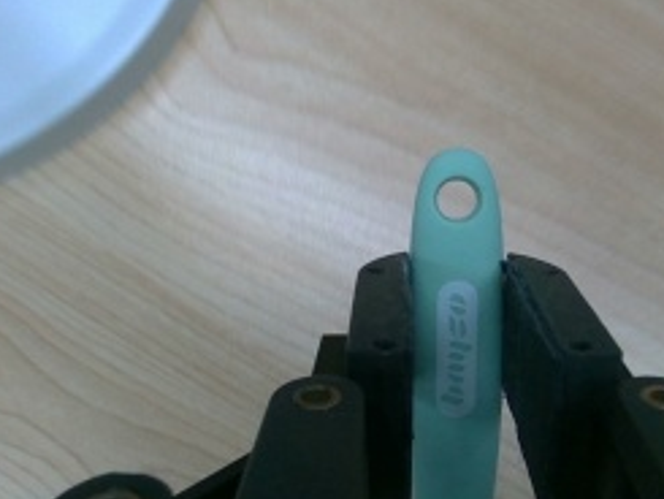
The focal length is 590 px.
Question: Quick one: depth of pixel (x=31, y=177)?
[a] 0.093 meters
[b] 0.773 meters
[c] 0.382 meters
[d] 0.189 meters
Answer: [d] 0.189 meters

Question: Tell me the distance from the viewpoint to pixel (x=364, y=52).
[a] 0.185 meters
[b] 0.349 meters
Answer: [a] 0.185 meters

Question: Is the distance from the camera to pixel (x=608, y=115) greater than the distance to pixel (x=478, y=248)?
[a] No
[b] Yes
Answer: [b] Yes

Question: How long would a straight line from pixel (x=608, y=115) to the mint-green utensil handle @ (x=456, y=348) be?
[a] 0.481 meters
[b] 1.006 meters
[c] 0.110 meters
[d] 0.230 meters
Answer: [c] 0.110 meters

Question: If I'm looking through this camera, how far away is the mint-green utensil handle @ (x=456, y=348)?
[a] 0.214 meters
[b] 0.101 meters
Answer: [b] 0.101 meters

